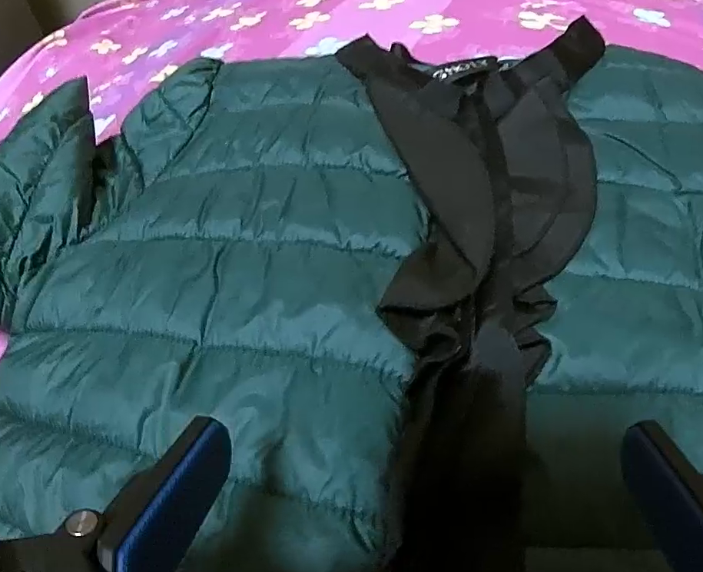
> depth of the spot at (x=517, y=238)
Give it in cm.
16.8cm
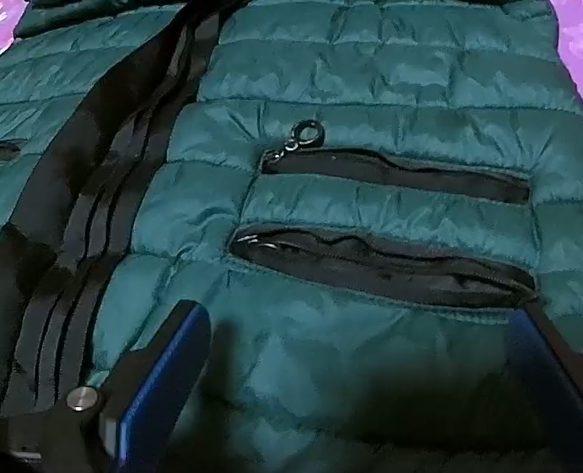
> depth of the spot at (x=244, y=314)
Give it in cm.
13.9cm
